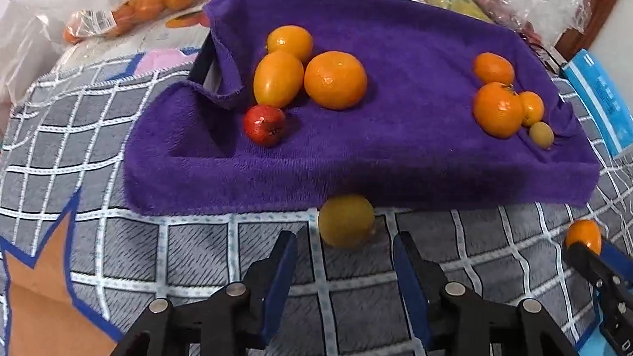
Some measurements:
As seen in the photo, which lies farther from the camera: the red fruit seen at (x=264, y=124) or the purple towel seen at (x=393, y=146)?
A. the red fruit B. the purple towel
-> B
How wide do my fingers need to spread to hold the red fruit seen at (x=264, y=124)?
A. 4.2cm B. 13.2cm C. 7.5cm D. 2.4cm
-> D
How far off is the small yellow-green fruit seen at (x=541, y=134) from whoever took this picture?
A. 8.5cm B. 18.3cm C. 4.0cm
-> B
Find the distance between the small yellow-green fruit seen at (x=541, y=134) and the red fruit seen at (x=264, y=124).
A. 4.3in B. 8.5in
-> B
